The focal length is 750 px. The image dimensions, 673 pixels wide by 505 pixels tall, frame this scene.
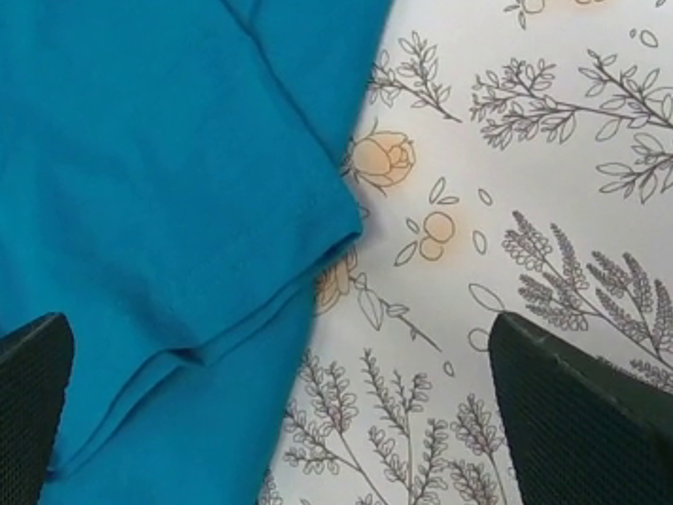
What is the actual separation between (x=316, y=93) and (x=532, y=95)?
6.0cm

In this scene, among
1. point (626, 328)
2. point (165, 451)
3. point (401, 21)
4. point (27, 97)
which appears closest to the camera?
point (626, 328)

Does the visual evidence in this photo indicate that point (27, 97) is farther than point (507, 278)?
Yes

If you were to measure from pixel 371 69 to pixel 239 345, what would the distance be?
0.09 meters

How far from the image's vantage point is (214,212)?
0.23 metres

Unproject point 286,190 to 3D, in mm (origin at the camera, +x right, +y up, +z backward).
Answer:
(-15, 18, -215)

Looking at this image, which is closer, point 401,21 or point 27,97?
point 401,21

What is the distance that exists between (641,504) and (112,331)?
0.18m

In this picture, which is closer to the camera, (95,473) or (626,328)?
(626,328)

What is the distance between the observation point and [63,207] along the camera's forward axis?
0.827ft

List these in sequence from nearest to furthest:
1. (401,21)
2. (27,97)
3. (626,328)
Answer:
(626,328), (401,21), (27,97)

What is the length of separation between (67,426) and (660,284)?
187 millimetres

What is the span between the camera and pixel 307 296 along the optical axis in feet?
0.72

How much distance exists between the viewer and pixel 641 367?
0.18m

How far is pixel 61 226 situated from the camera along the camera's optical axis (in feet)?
0.82

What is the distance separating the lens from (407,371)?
20.9 centimetres

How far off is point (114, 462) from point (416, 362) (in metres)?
0.11

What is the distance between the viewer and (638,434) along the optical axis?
0.09 meters

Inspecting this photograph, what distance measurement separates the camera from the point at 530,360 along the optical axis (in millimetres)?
129

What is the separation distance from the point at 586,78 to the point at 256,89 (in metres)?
0.09

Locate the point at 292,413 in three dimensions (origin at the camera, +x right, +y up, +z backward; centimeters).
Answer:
(-1.4, -4.8, -22.4)

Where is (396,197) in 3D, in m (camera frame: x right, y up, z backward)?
(0.017, 0.016, -0.212)

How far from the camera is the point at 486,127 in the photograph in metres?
0.20
